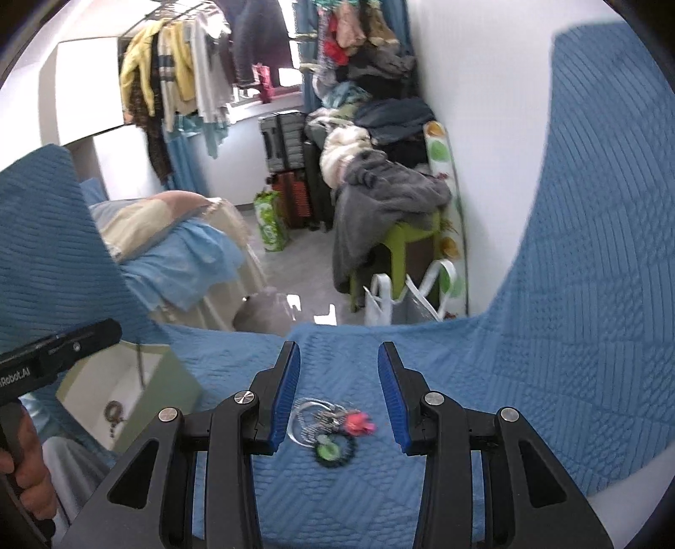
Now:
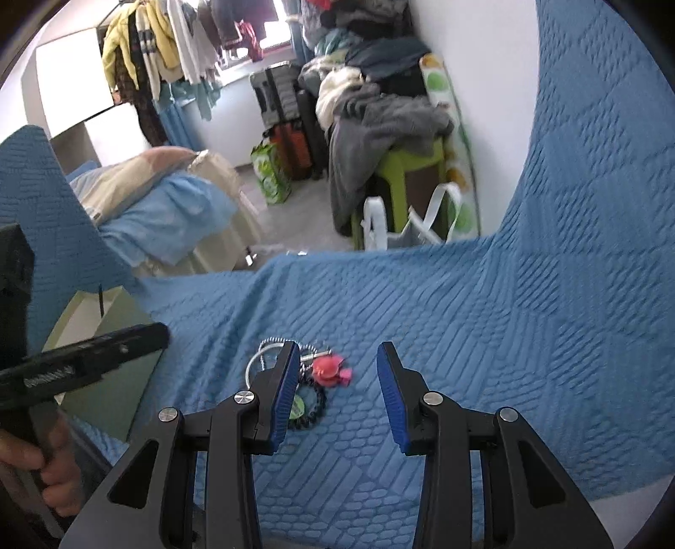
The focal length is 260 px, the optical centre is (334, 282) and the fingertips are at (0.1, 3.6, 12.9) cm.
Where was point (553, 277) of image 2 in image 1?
[526, 354]
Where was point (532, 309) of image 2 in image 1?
[506, 376]
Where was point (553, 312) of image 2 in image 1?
[522, 379]
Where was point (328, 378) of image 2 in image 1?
[357, 430]
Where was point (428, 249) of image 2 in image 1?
[429, 327]
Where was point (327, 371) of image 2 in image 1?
[356, 425]
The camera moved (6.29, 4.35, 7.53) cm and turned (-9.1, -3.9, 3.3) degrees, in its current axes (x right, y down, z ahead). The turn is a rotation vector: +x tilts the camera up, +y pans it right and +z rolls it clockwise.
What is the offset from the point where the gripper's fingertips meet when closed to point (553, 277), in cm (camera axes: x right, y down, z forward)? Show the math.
Match in image 1: (526, 354)
Lens distortion: too large to triangulate
Estimated depth ≈ 18.7 cm
Right of the camera ≈ 21.4 cm
Down from the camera ≈ -0.5 cm
Offset = (right, down, depth) - fingertips = (21.4, -0.5, 18.7) - (0.1, 3.6, 12.9) = (21.3, -4.1, 5.8) cm
Between the fingers? no
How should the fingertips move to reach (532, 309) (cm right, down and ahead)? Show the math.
Match in image 1: (506, 376)
Lens distortion: too large to triangulate
Estimated depth ≈ 21.2 cm
Right of the camera ≈ 20.6 cm
Down from the camera ≈ 2.8 cm
Offset = (right, down, depth) - fingertips = (20.6, 2.8, 21.2) - (0.1, 3.6, 12.9) = (20.5, -0.8, 8.3) cm
Between the fingers? no
